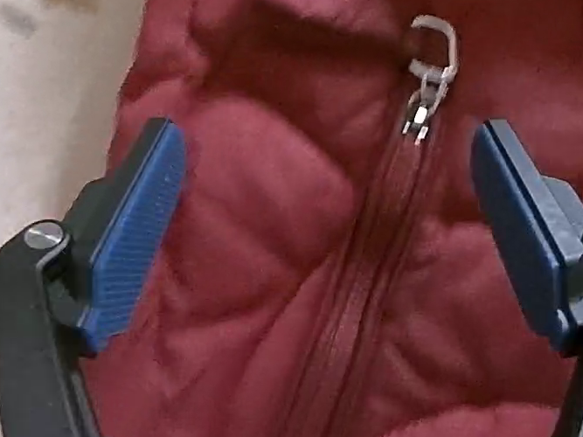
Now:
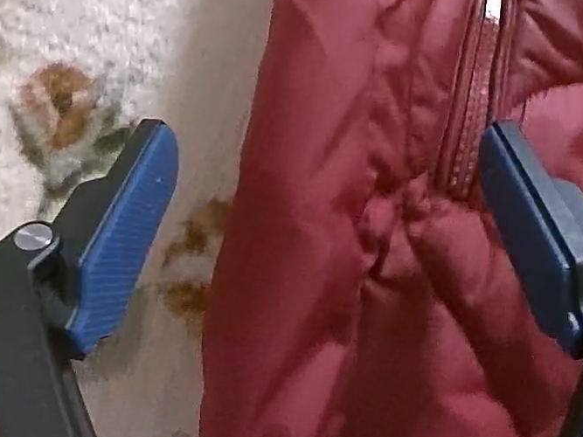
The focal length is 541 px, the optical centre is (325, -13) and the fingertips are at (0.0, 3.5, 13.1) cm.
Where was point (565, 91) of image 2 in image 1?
[430, 423]
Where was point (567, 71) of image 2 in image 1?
[435, 402]
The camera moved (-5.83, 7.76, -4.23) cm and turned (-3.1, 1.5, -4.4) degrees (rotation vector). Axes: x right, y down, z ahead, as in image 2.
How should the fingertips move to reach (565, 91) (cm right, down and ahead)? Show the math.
In image 1: (430, 423)
Lens distortion: too large to triangulate
Depth ≈ 15.3 cm
Right of the camera ≈ 7.4 cm
Down from the camera ≈ 3.2 cm
Offset = (right, down, depth) − fingertips = (7.4, 3.2, 15.3) − (0.0, 3.5, 13.1) = (7.4, -0.3, 2.2) cm
Between the fingers? no
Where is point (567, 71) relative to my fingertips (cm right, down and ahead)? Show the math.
In image 1: (435, 402)
Lens distortion: too large to triangulate
Depth ≈ 15.7 cm
Right of the camera ≈ 7.7 cm
Down from the camera ≈ 2.6 cm
Offset = (right, down, depth) − fingertips = (7.7, 2.6, 15.7) − (0.0, 3.5, 13.1) = (7.7, -0.9, 2.6) cm
Between the fingers? no
